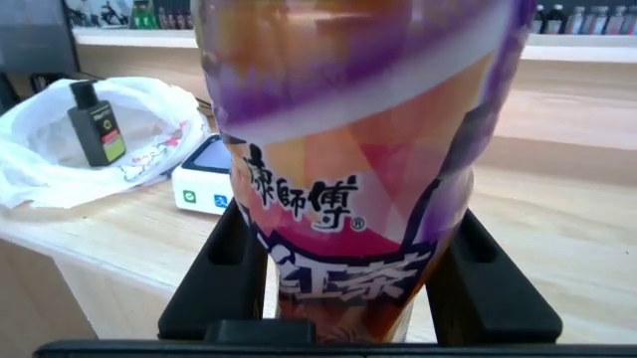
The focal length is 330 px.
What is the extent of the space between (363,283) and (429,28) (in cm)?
5.7

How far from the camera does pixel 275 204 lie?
0.228 ft

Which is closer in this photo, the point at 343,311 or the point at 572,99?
the point at 343,311

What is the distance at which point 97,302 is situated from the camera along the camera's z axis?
408mm

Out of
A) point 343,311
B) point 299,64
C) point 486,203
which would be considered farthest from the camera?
point 486,203

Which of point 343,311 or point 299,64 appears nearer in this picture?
point 299,64

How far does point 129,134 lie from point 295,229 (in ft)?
2.236

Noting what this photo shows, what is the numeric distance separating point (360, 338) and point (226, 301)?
1.62 inches

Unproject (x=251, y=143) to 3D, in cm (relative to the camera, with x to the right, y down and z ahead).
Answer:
(-1.3, -0.7, 6.4)

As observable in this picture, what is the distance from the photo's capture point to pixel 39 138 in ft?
1.733

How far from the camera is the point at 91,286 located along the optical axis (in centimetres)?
38.5

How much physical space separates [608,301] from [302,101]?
1.243ft

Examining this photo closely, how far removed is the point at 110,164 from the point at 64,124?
10.8 cm

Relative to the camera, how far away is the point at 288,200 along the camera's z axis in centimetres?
6.8

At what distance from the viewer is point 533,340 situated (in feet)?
0.212

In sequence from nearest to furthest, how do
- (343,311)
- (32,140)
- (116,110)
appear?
(343,311)
(32,140)
(116,110)

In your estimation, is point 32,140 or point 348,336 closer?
point 348,336

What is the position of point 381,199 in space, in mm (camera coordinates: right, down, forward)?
(13, 4, 66)

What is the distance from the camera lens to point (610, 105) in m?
0.507

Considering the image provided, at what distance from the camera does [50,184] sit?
1.490 feet

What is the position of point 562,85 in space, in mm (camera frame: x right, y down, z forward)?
(395, -149, 515)

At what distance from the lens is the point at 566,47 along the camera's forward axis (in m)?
0.439

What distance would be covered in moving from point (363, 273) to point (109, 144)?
612mm
